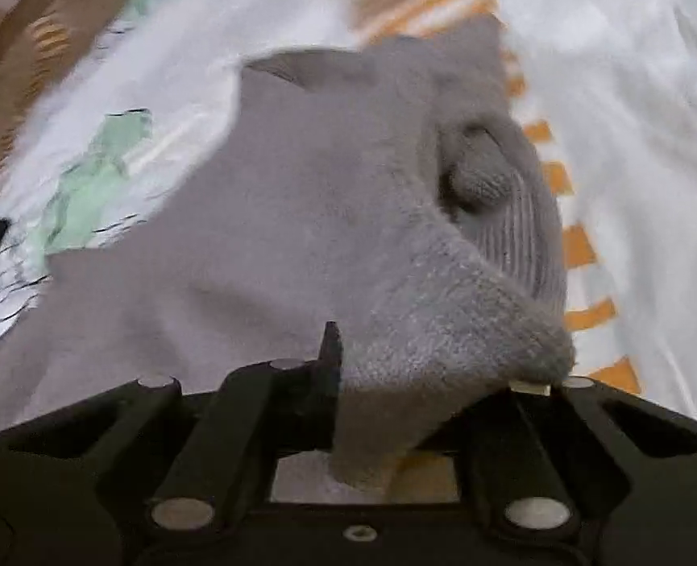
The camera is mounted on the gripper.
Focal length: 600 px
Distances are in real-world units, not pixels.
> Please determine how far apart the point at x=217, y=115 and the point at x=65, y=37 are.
0.950 m.
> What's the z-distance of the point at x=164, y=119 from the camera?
0.544 m.
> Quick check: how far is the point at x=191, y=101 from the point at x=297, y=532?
0.511 m.
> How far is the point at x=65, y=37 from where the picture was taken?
1.141 m.
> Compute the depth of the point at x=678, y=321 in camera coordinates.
0.156 m.
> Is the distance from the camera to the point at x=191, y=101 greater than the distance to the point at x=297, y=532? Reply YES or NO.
YES.
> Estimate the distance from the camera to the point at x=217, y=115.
0.455 m.
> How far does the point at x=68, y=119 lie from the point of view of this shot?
0.776 m.
